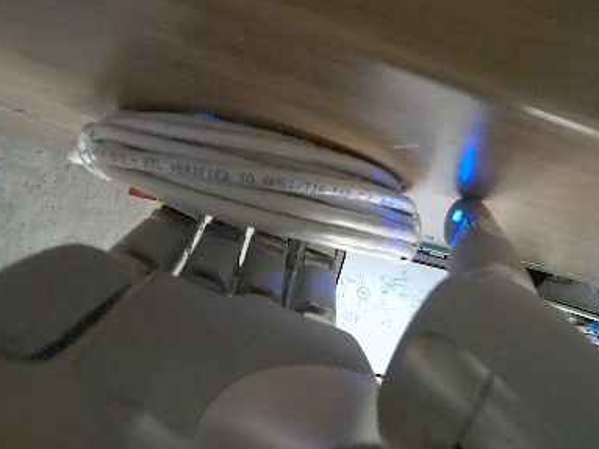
> dist the surface at column 379, row 111 to the surface at column 315, row 113? Round it. Reply in plain English.
Looks like 2 centimeters.
> What is the true 3D distance from the surface at column 365, row 71 to the surface at column 116, row 85? Round it. Reply in plain English.
Estimated: 9 centimeters.
> How far is it from the surface at column 371, row 343 over to the surface at column 444, row 166? Round it. Reply in plain English.
Close to 248 centimeters.
> Give me the depth of the surface at column 444, row 166. Round it. Reply in plain English.
Somewhere near 10 centimeters.
> quick check: the surface at column 538, row 205 or the surface at column 379, row 111 closer to cam? Reply in plain English.
The surface at column 379, row 111 is closer to the camera.
